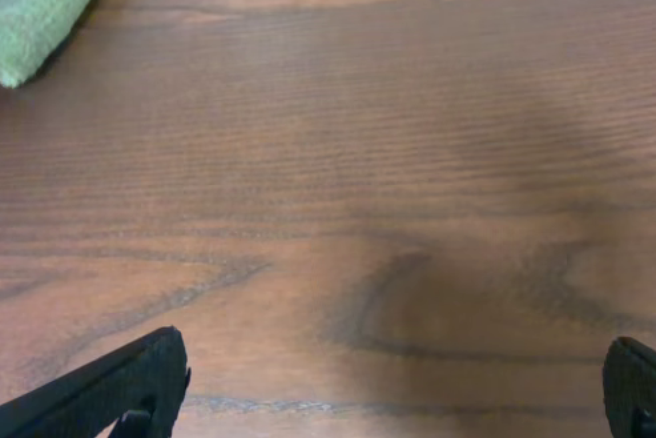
How would the gripper need to translate, in its own coordinates, for its tips to touch the green cloth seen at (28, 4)? No need to be exact. Left 23 centimeters, up 8 centimeters and forward 23 centimeters
